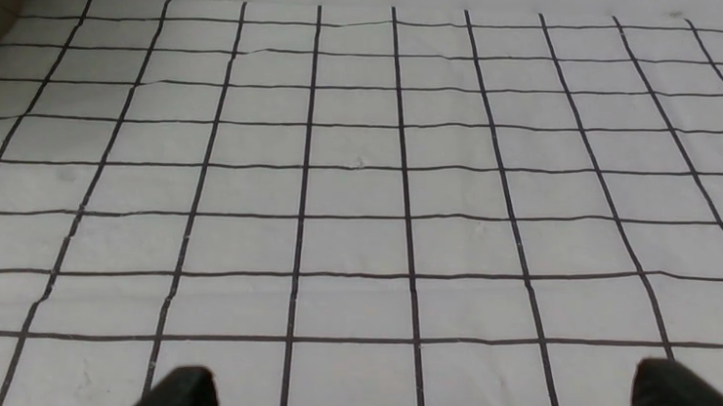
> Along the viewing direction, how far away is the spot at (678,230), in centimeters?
I'd estimate 39.2 cm.
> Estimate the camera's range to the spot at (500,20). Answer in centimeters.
That's 56.1 cm.
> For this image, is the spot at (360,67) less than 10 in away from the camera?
No
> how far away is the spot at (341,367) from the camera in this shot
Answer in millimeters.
324 mm from the camera.
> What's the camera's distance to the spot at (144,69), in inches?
Maybe 19.7 in.
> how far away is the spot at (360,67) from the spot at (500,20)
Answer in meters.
Roughly 0.110 m in a straight line.
